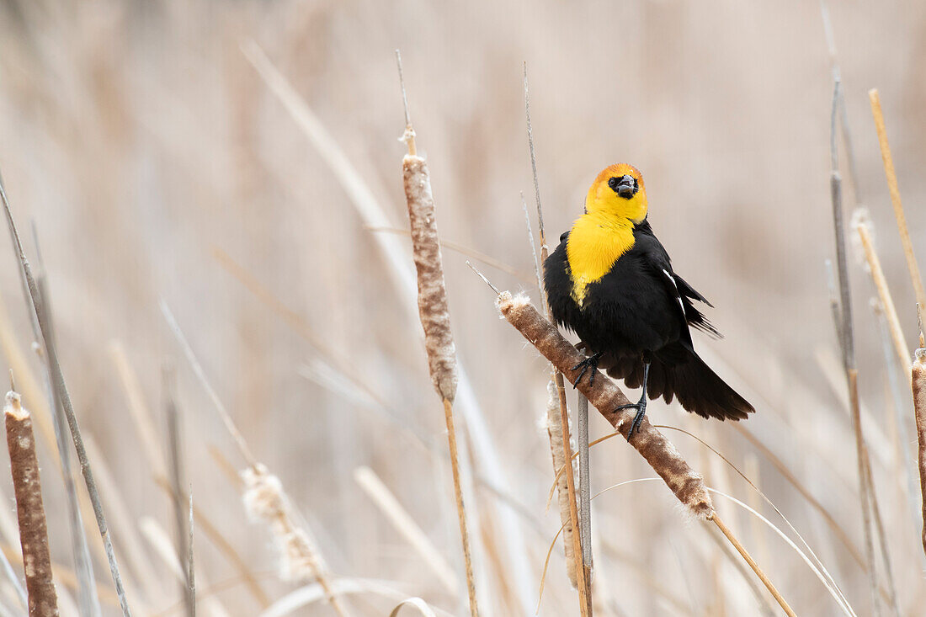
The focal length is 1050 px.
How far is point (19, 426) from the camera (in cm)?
65.2
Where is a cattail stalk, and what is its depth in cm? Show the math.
Position in the image: (433, 314)
Opposite edges: (396, 50), (474, 615)
Size in the image = √((474 − 396)² + (615 − 50)²) = 570 px
Physical size ≈ 40.3 cm
Depth = focal length × physical size ÷ size in the image = 1050 × 40.3 ÷ 570 = 74.2 cm
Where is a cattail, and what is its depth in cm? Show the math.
Position in the image: (610, 405)
Opposite edges: (502, 292), (712, 514)
Size in the image = √((712 − 502)² + (514 − 292)²) = 306 px
Physical size ≈ 21.7 cm
Depth = focal length × physical size ÷ size in the image = 1050 × 21.7 ÷ 306 = 74.5 cm
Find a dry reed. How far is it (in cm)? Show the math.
Position in the image: (561, 422)
Opposite edges: (524, 66), (583, 614)
Size in the image = √((583 − 524)² + (614 − 66)²) = 551 px
Physical size ≈ 40.1 cm
Depth = focal length × physical size ÷ size in the image = 1050 × 40.1 ÷ 551 = 76.4 cm
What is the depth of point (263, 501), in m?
0.953
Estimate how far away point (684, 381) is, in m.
0.798
